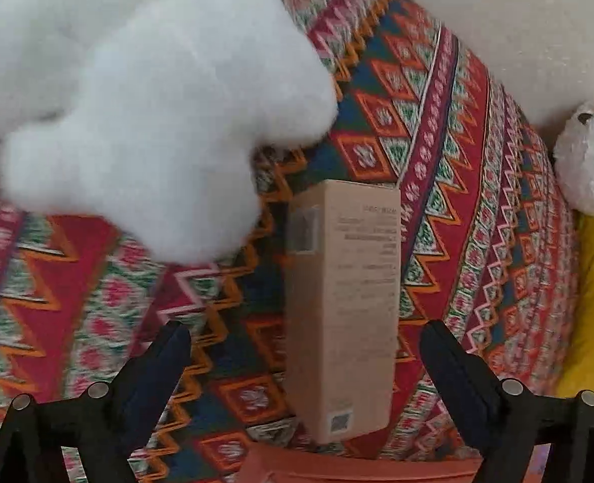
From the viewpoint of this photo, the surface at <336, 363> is thirteen centimetres away.
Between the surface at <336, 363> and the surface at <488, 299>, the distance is nineteen centimetres.
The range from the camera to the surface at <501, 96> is thirty centimetres.
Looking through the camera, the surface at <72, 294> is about thirteen centimetres away.
